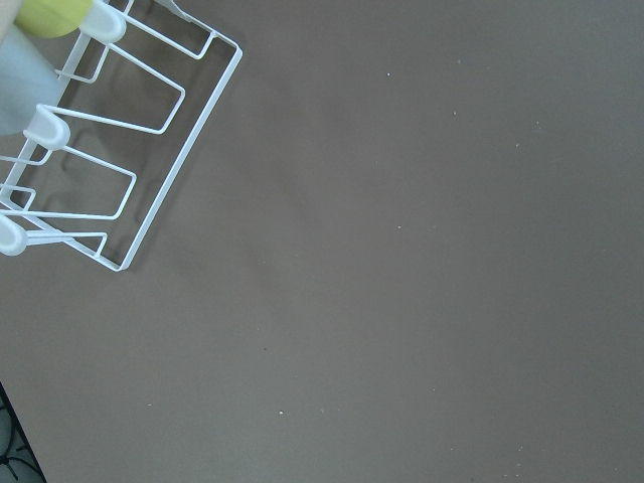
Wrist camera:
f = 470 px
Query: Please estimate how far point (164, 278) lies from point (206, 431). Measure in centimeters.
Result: 15.0 centimeters
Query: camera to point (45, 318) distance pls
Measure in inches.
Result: 17.4 inches
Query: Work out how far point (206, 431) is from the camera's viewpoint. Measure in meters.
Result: 0.441 meters
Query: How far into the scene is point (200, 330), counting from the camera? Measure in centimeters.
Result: 43.3 centimeters
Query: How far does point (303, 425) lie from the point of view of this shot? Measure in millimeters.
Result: 434 millimeters
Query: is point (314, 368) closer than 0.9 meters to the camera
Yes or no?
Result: Yes
